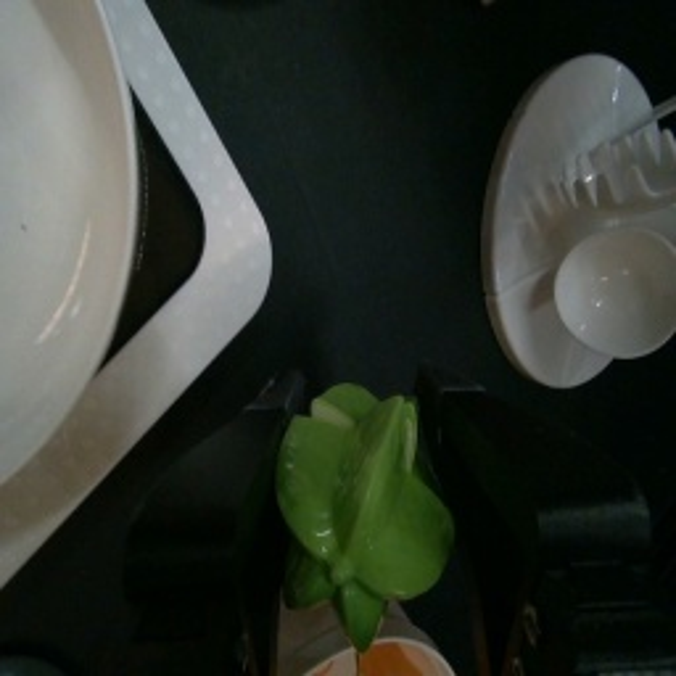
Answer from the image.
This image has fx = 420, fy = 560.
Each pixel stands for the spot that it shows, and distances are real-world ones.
The straight-line distance between the point at [212, 304] and the point at [172, 310] is 12 mm.
Seen from the camera, the point at [172, 310] lies at a depth of 133 mm.
The point at [236, 101] is at a depth of 141 mm.
The estimated depth of the point at [143, 38] from the camera is 121 mm.
The camera is separated from the point at [281, 80] by 145 mm.
From the point at [281, 80] to the point at [307, 260] it is 48 mm.
The vector from the point at [143, 38] to the point at [236, 101] has a length of 30 mm.
From the lens, the point at [212, 304] is about 137 mm away.
